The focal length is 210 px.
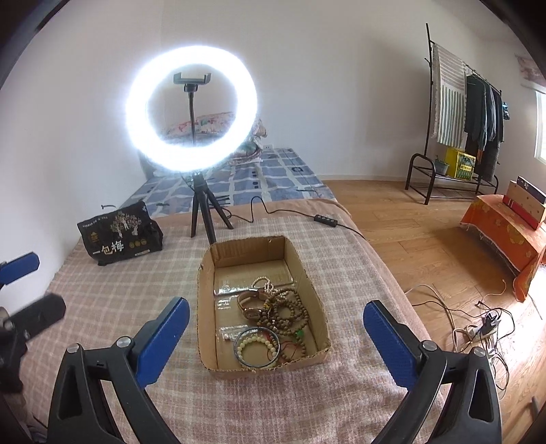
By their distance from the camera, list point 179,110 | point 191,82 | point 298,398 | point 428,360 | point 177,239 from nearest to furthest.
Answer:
point 428,360, point 298,398, point 191,82, point 177,239, point 179,110

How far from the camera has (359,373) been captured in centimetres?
24.2

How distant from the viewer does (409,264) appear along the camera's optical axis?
892 mm

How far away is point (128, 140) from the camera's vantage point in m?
0.886

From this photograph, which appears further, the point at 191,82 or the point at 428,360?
the point at 191,82

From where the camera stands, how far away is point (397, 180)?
6.201 feet

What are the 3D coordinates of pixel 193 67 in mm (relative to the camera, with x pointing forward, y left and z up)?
(277, 154, 320)

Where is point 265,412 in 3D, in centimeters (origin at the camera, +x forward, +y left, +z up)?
(20.8, 1.3, -23.4)

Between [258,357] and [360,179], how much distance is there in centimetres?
196.9

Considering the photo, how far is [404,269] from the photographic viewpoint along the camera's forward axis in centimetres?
87.2

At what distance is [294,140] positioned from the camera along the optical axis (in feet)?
5.325

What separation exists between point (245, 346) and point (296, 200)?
1.756 ft

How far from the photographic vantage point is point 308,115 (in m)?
1.503

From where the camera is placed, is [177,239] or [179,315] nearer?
[179,315]

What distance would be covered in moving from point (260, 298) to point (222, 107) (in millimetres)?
1534

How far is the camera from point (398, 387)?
0.207 metres

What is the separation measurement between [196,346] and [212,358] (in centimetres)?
5.5
